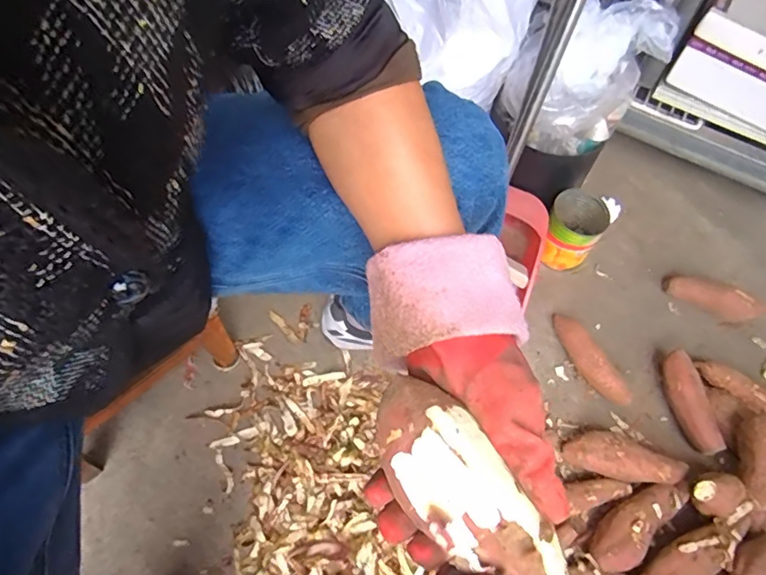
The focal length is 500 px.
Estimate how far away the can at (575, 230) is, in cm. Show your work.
Endpoints: (590, 194), (554, 270)
Actual size ≈ 15.5 cm
Apparent size = √((590 − 554)² + (270 − 194)²) = 84 px
Distance from the camera = focal length × actual size / apparent size = 500 × 15.5 / 84 = 92.3 cm
